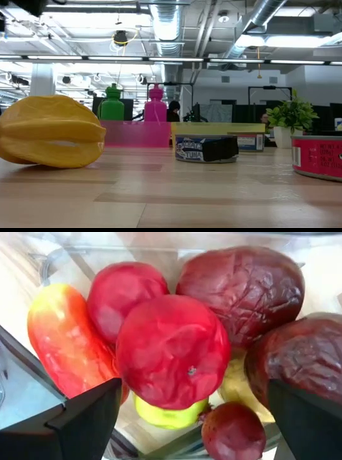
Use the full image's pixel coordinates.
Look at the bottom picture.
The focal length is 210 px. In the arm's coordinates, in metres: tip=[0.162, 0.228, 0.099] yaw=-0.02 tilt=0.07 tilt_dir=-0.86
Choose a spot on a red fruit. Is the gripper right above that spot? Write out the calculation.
Red fruit: at (172, 350)
Going straight down, the gripper lands at: (196, 386)
Gap right in the picture ≈ -0.012 m
Gap up in the picture ≈ 0.022 m
Picture right, in the arm's axes = (cos(yaw), sin(yaw)) = (cos(-0.02), sin(-0.02)) = (1.000, -0.020)
Picture up, in the arm's axes = (-sin(yaw), cos(yaw)) = (0.020, 1.000)
Move = gap right * picture right + gap up * picture up = -0.012 * (1.000, -0.020) + 0.022 * (0.020, 1.000) = (-0.012, 0.022) m
Goal = tip + move = (0.162, 0.228) + (-0.012, 0.022) = (0.150, 0.250) m
Distance to move = sqrt((-0.012)^2 + 0.022^2) = 0.025 m
Lined up (within 0.02 m)? 0.025 >= 0.02, so no
